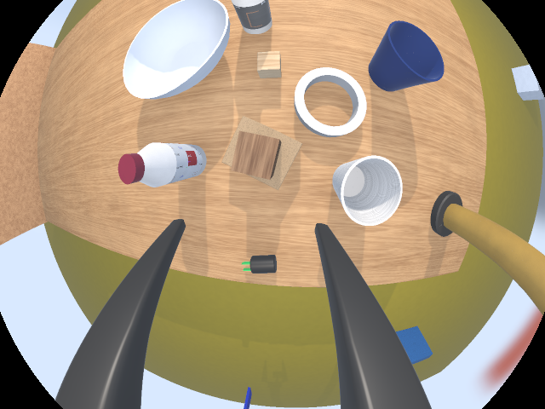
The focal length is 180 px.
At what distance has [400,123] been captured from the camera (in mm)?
222

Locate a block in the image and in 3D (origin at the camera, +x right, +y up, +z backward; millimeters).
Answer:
(255, 155), at (-17, 50, -181)

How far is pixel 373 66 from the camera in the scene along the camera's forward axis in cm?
18.0

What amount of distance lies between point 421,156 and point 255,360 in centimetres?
208.2

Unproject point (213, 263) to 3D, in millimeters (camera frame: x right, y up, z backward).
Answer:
(-111, -111, -316)

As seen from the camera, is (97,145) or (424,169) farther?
(97,145)

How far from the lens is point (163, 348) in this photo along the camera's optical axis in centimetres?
159.4

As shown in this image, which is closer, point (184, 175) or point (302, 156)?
point (184, 175)

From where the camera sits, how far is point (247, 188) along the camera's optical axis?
273 mm

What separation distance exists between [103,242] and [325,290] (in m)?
1.166

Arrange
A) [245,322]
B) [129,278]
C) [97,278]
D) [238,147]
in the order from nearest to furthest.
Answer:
[129,278]
[238,147]
[245,322]
[97,278]

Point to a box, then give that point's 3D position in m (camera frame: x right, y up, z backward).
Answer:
(283, 155), at (0.014, 0.061, -0.220)

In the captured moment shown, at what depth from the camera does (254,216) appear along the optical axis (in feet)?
0.931

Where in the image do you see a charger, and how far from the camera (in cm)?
(261, 264), 27.3 cm

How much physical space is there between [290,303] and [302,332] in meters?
0.374

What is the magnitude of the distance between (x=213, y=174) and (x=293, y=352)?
174.5 centimetres

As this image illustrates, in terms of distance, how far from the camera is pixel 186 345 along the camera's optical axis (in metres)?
1.444

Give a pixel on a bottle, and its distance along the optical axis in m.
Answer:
(162, 164), 0.165 m

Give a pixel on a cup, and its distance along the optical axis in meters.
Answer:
[369,189], 0.235 meters

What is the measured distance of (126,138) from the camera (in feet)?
0.877

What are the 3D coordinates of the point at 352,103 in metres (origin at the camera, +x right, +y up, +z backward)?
(0.118, 0.150, -0.224)

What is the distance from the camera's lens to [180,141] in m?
0.262
